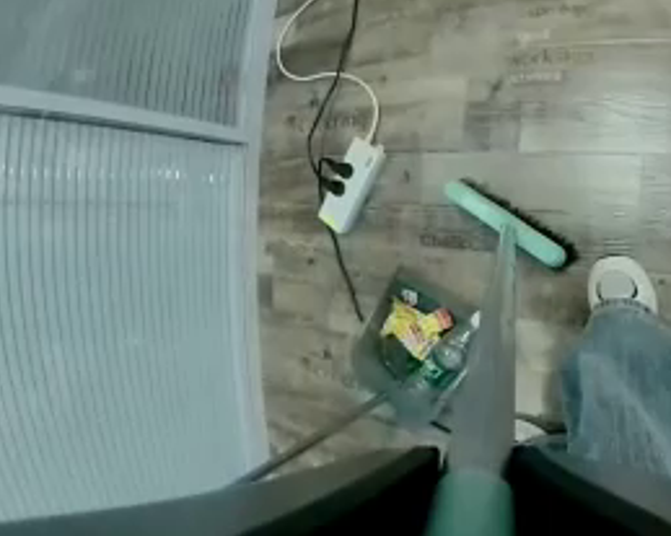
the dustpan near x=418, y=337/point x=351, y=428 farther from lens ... Point x=351, y=428.
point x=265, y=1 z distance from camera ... 106.0 centimetres.
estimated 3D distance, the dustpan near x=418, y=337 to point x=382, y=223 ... 26.2 centimetres.
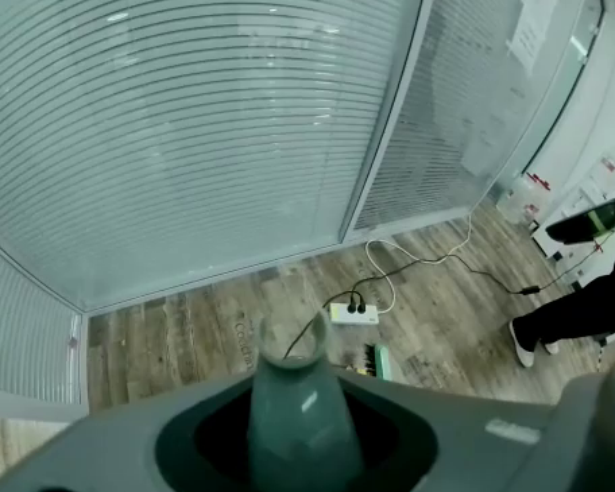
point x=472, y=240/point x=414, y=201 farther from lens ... Point x=472, y=240.
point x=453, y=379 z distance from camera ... 69.3 centimetres.
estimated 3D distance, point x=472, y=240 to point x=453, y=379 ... 110.2 centimetres.
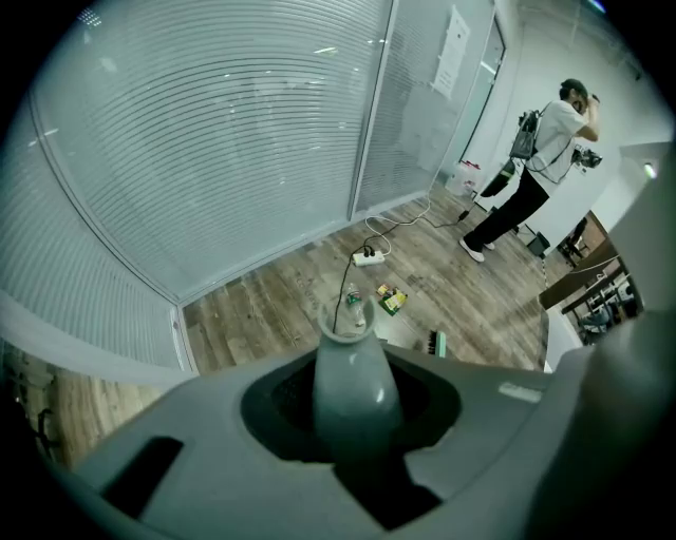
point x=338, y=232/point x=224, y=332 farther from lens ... Point x=338, y=232.
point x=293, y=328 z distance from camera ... 75.7 centimetres.
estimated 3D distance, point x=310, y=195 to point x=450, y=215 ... 169.9 centimetres.
